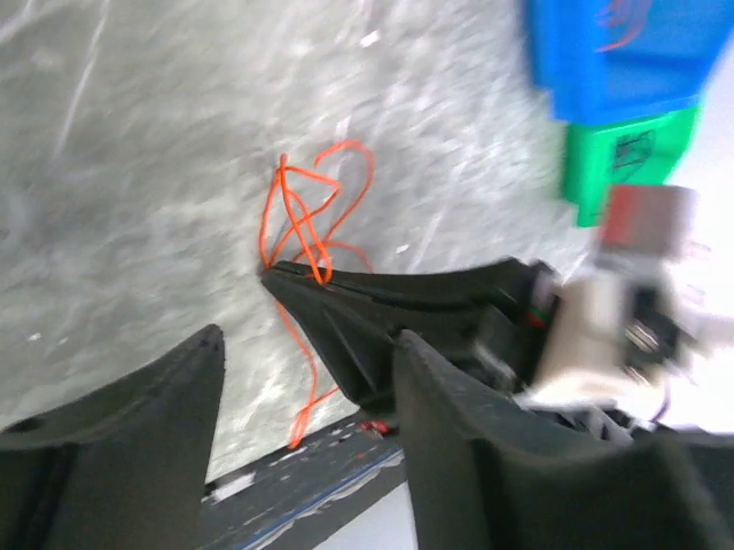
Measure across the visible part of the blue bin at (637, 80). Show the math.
Real size ≈ 12.5 cm
Edges: (533, 63), (716, 63)
Size in pixels = 716 - 533 = 183 px
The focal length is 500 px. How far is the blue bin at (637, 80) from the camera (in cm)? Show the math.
Depth = focal length · real size / size in pixels = 500 · 12.5 / 183 = 34.2 cm
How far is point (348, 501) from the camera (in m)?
0.421
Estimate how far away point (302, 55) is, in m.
0.228
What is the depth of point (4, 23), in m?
0.146
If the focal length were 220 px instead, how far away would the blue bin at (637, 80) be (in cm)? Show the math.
Depth = focal length · real size / size in pixels = 220 · 12.5 / 183 = 15.0 cm
